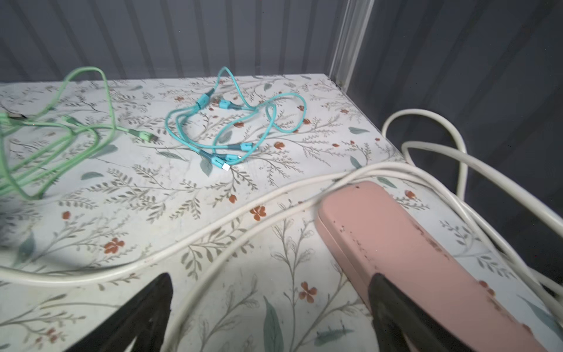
Operator: What's the distance between the surface at (72, 63) and the surface at (425, 32) in cm?
Robot: 61.6 centimeters.
Operator: What's the distance between the surface at (165, 198) and the surface at (116, 66) in cm?
Robot: 35.4 centimeters.
Operator: What's the distance between the surface at (324, 245) and the surface at (292, 240) in cm?
Robot: 2.9 centimeters.
Operator: What is the depth value of the surface at (425, 32) in cm?
Robot: 29.4 centimeters.
Operator: How far back from the lens is the surface at (72, 63) in cm?
Robot: 37.5 centimeters.
Operator: Quick one: the surface at (165, 198) or the surface at (116, 66), which is farther out from the camera?
Robot: The surface at (116, 66).
Operator: What's the depth to the surface at (324, 245) in cm?
Robot: 18.0 centimeters.
